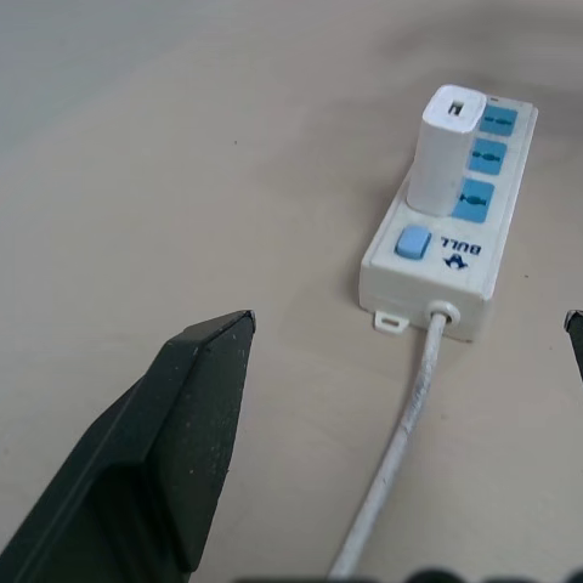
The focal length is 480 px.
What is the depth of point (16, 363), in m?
0.211
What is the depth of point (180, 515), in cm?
6.6
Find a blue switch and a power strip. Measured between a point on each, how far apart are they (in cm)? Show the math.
Blue switch: at (415, 237), depth ≈ 21.2 cm
Power strip: at (431, 260), depth ≈ 20.7 cm
Gap in the image plane ≈ 1.2 cm
Depth gap = 21.2 - 20.7 = 0.5 cm
Distance = sqrt(gap in the image plane^2 + depth gap^2) = sqrt(1.2^2 + 0.5^2) = 1.3 cm
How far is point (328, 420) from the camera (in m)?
0.194
